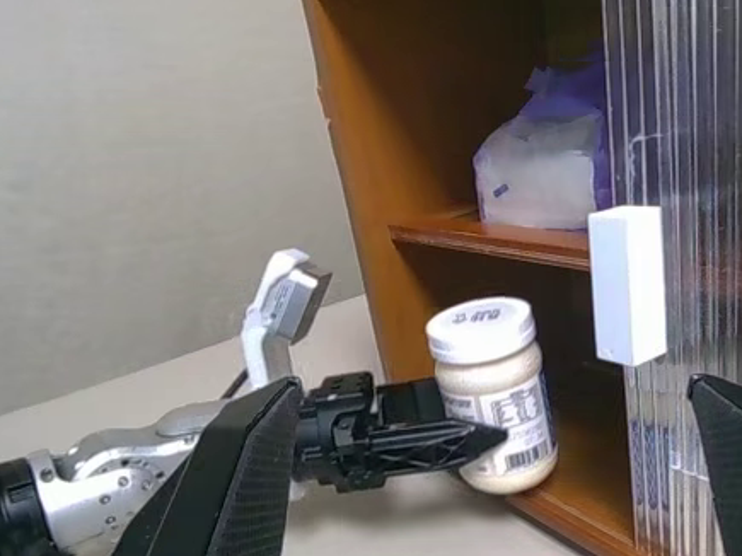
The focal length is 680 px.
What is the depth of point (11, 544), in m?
0.307
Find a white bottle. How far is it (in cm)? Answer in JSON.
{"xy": [481, 345], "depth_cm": 32.8}
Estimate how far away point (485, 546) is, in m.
0.370
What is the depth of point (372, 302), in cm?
42.7
